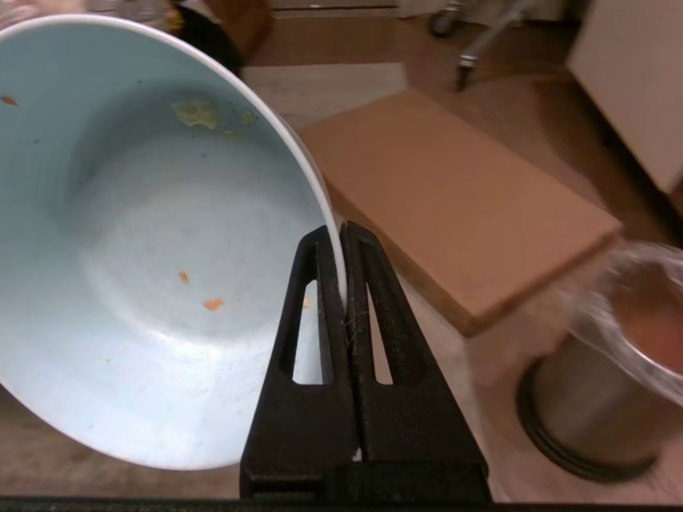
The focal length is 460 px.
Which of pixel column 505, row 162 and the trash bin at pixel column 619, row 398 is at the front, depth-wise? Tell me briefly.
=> Looks like the trash bin at pixel column 619, row 398.
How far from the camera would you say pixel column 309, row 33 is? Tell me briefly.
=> Somewhere near 1.84 m.
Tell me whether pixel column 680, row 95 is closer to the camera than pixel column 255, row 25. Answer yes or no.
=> yes
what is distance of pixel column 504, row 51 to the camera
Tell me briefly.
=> Somewhere near 1.77 m.
